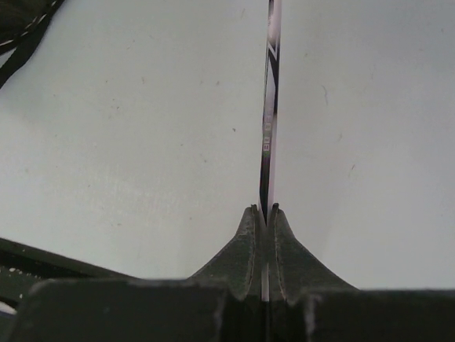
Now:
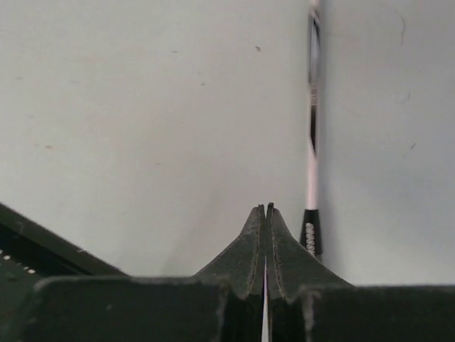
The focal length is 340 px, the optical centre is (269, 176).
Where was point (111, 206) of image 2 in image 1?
[168, 252]
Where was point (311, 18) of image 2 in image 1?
[264, 102]
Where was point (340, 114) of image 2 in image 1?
[299, 159]
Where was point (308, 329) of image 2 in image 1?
on the gripper
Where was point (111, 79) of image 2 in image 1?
[147, 172]
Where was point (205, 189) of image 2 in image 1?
[226, 228]
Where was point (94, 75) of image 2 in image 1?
[135, 172]
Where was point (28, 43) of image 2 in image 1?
[89, 162]
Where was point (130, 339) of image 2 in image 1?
on the gripper
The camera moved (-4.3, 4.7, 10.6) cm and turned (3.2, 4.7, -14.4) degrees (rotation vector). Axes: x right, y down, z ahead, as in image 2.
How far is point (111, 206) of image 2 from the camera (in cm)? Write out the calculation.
Same point in image 1: (168, 252)
Lens distortion: small
Without the rotation = (168, 252) rotated by (-3.2, -4.7, 14.4) degrees = (117, 242)
Disparity in y = 242 - 206 = 36 px
Pixels from centre = 242 - 176 = 66 px
Depth = (focal length * move down - pixels from centre * move ahead) / disparity = (340 * 4.7 - 66 * 10.6) / 36 = (1598 - 699.6) / 36 = 898.4 / 36 = 25.0 cm
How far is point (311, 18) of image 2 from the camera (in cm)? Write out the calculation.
Same point in image 1: (264, 102)
Lens distortion: small
Without the rotation = (264, 102) rotated by (-3.2, -4.7, 14.4) degrees = (253, 119)
Disparity in y = 119 - 18 = 101 px
Pixels from centre = 119 - 176 = -57 px
Depth = (focal length * move down - pixels from centre * move ahead) / disparity = (340 * 4.7 - (-57) * 10.6) / 101 = (1598 - (-604.2)) / 101 = 2202.2 / 101 = 21.8 cm
